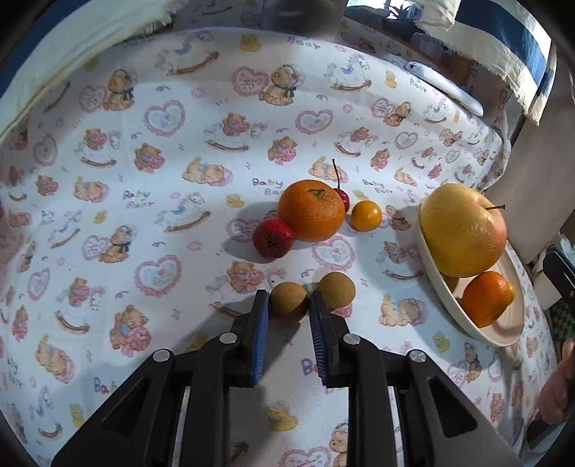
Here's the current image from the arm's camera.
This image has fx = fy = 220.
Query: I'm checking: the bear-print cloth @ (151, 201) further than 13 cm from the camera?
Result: Yes.
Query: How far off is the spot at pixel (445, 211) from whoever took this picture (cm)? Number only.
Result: 13.9
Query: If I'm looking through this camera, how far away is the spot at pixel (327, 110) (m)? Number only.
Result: 0.174
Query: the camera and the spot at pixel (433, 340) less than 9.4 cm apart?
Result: No.
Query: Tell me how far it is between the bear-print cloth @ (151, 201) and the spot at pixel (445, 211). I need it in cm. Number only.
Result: 25.0
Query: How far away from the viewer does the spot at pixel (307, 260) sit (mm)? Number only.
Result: 162
